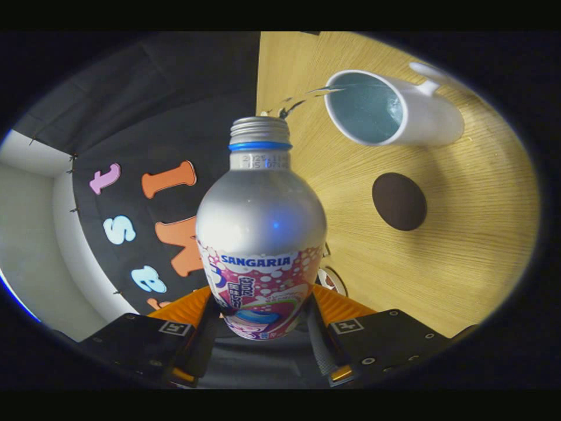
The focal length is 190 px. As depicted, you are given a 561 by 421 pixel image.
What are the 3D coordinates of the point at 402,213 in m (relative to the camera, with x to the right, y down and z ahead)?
(0.141, 0.002, 0.187)

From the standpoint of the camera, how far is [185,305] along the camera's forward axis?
91mm

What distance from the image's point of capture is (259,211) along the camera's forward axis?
0.07m

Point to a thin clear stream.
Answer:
[310,96]

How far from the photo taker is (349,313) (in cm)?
8.8

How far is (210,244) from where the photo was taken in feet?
0.25

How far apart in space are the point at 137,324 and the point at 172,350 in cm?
2.8

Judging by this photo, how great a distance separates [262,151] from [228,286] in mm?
74

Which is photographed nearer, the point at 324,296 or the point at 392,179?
the point at 324,296

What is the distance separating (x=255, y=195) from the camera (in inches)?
3.00

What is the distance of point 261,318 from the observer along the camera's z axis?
0.09 meters

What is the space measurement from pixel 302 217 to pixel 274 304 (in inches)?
2.16

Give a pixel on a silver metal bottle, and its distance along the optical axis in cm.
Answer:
(260, 211), 7.4 cm

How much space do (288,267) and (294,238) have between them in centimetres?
1.5

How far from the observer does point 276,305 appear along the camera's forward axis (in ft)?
0.29

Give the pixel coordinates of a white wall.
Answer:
(23, 234)

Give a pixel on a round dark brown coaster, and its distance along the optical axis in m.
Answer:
(398,201), 0.189 m

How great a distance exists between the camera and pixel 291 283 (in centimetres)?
8.5

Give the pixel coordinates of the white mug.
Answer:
(420, 120)

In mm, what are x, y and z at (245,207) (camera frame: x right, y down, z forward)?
(-14, -1, 74)

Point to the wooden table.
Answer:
[461,251]

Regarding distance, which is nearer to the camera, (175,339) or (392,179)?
(175,339)

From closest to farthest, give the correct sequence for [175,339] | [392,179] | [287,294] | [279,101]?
1. [175,339]
2. [287,294]
3. [392,179]
4. [279,101]
